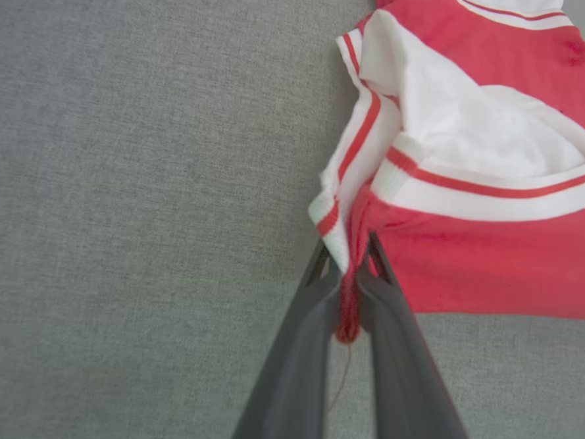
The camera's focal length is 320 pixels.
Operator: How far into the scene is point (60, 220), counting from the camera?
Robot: The depth is 15.7 centimetres.
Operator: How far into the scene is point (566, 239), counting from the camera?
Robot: The depth is 16.9 centimetres.
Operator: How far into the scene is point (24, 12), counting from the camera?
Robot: The depth is 17.1 centimetres.
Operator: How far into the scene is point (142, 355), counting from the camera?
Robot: The depth is 15.3 centimetres.
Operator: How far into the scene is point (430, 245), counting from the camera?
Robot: The depth is 15.6 centimetres.
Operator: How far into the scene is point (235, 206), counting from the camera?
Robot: The depth is 16.4 centimetres.
